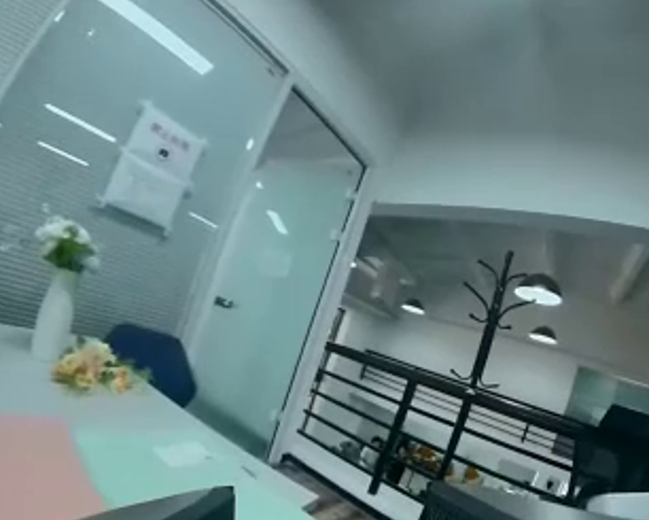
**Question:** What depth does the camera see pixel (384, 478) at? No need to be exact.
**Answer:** 6 ft

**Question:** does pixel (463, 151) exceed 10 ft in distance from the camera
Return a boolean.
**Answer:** false

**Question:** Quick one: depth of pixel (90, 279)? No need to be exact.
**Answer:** 4 ft

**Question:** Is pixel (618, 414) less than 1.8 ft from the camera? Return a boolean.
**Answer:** false

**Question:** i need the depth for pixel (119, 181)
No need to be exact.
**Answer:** 4 ft

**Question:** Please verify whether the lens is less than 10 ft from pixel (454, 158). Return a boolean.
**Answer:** true

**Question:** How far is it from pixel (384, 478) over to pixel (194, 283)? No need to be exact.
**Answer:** 6 ft

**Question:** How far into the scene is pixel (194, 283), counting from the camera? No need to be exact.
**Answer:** 5 ft

